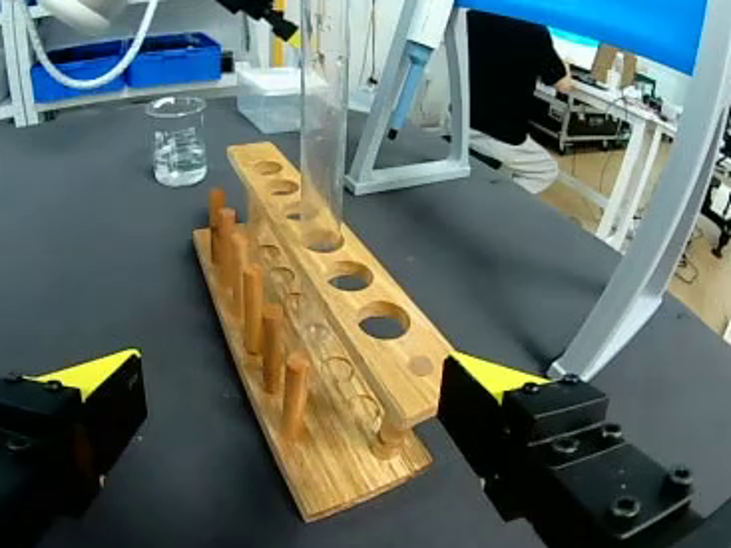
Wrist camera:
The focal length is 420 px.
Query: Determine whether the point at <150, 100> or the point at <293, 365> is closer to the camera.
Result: the point at <293, 365>
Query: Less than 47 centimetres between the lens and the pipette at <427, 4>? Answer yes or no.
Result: yes
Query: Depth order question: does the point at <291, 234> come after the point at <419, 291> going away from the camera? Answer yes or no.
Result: no
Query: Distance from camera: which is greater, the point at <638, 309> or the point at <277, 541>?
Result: the point at <638, 309>
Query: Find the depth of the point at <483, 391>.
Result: 8.9 centimetres
